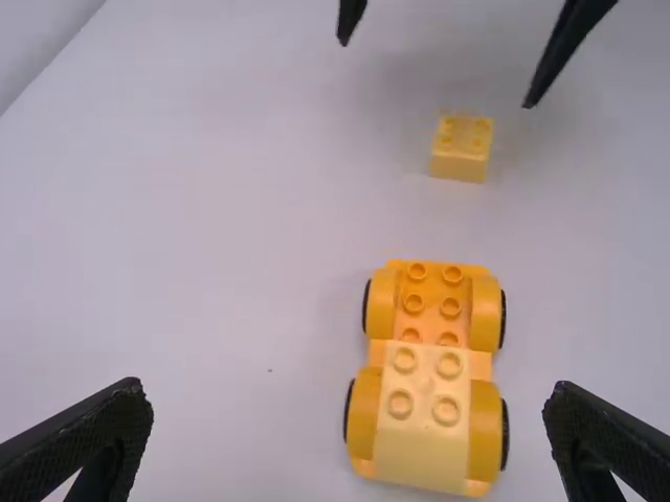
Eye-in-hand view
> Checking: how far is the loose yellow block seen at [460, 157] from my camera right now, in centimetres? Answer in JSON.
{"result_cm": 23}
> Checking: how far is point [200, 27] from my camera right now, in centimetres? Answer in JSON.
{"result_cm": 39}
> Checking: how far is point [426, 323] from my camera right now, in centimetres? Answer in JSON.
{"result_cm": 18}
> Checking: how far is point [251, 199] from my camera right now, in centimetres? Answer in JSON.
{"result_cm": 26}
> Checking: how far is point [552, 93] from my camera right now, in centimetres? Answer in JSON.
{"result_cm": 27}
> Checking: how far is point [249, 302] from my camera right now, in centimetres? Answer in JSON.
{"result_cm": 22}
